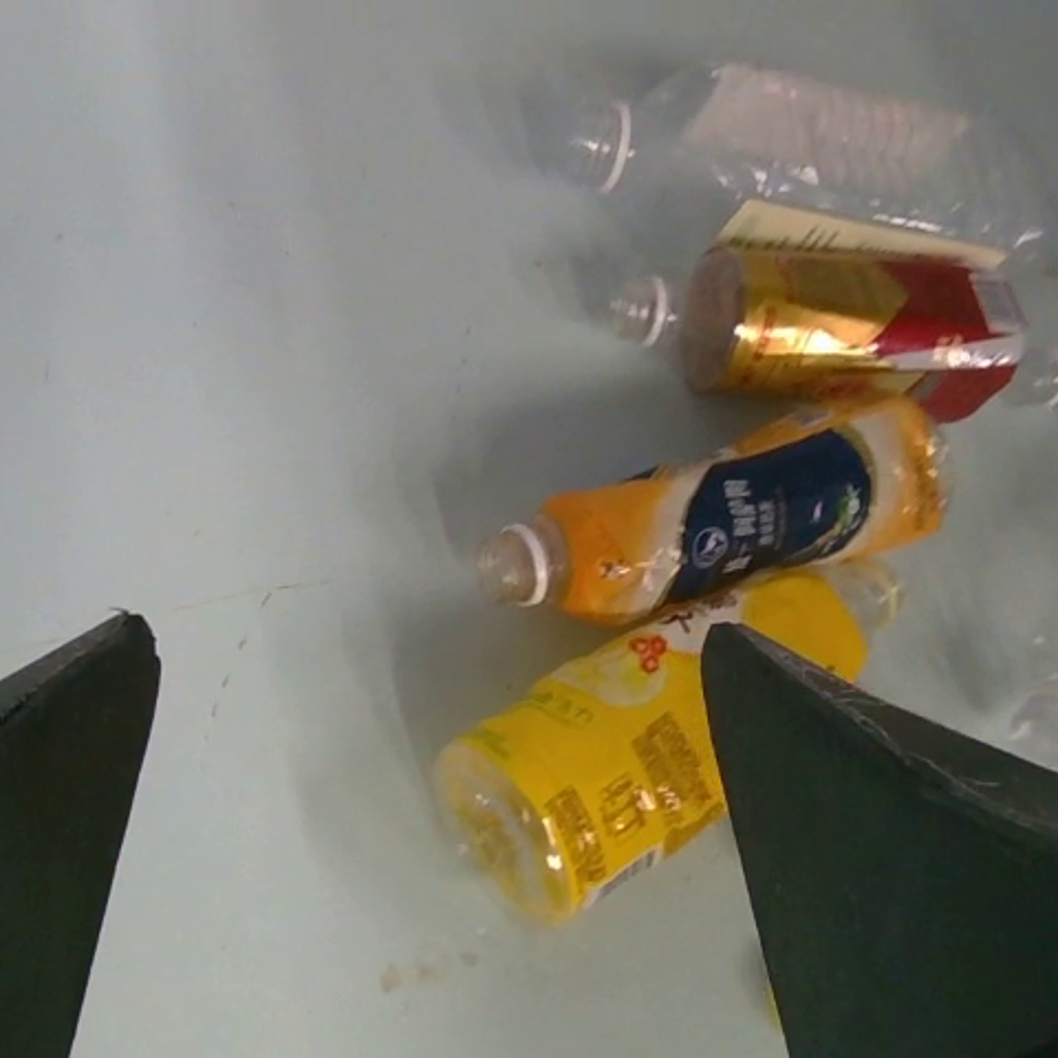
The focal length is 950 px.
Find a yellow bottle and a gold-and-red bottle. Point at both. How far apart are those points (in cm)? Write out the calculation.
Yellow bottle: pixel (620, 761), depth ~ 30.8 cm
Gold-and-red bottle: pixel (843, 320), depth ~ 40.6 cm
Gap in the image plane ~ 20.1 cm
Depth gap = 40.6 - 30.8 = 9.8 cm
Total distance = sqrt(gap in the image plane**2 + depth gap**2) = sqrt(20.1**2 + 9.8**2) = 22.4 cm
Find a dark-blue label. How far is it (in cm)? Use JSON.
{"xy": [730, 519], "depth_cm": 35.4}
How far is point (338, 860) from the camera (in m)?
0.33
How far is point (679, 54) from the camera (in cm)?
54.3
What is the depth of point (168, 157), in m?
0.43
